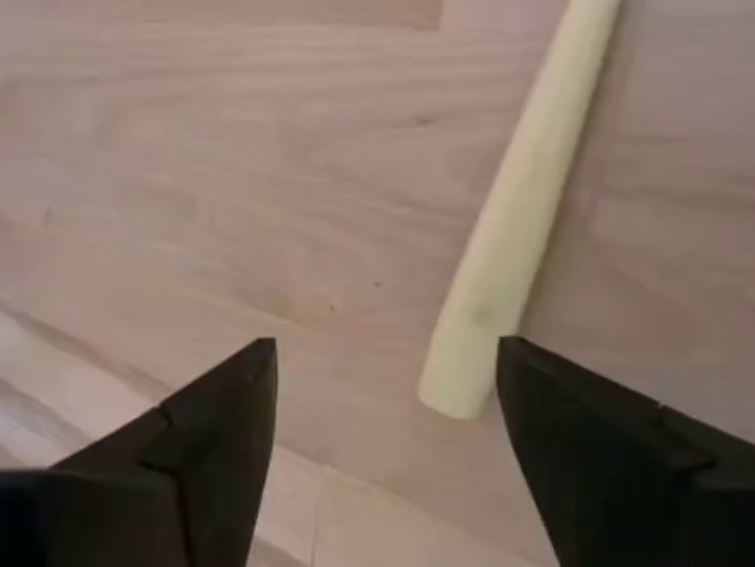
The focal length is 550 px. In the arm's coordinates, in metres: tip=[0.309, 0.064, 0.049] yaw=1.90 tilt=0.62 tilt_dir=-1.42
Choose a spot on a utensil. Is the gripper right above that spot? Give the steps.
Utensil: at (518, 212)
Where the gripper would land: (476, 296)
Gap right in the image ≈ 0.008 m
Gap up in the image ≈ 0.024 m
Image right, in the arm's axes = (cos(yaw), sin(yaw)) = (cos(1.90), sin(1.90)) = (-0.323, 0.946)
Image up, in the arm's axes = (-sin(yaw), cos(yaw)) = (-0.946, -0.323)
Move = gap right · image right + gap up · image up = 0.008 · (-0.323, 0.946) + 0.024 · (-0.946, -0.323) = (-0.025, 0.000) m
Target = tip + move = (0.309, 0.064) + (-0.025, 0.000) = (0.284, 0.064) m
Length of the move = √((-0.025)² + 0.000²) = 0.025 m
Lined up (within 0.02 m)? 0.025 ≥ 0.02, so no
